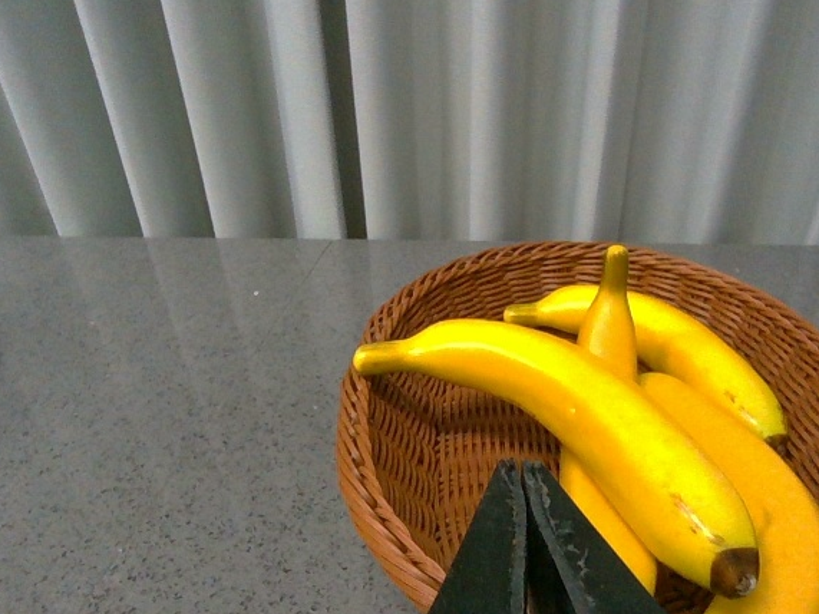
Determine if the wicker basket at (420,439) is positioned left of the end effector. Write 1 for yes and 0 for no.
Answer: 1
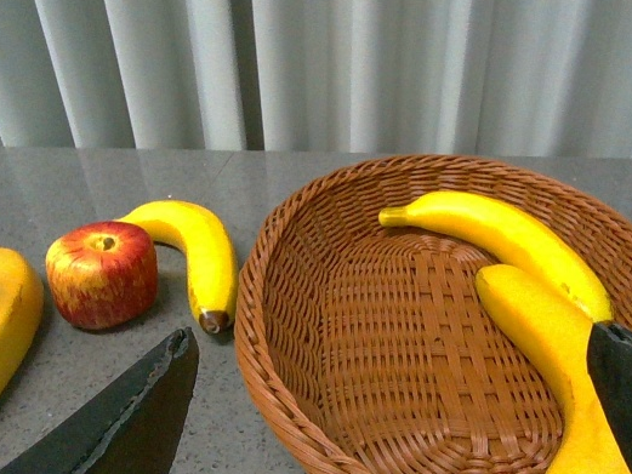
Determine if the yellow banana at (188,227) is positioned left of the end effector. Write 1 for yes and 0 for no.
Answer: 1
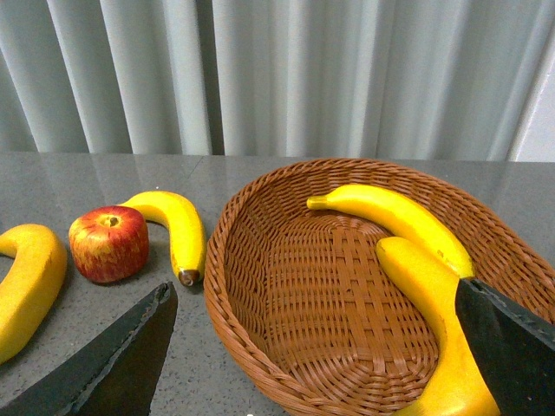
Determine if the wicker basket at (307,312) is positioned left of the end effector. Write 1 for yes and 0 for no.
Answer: 0
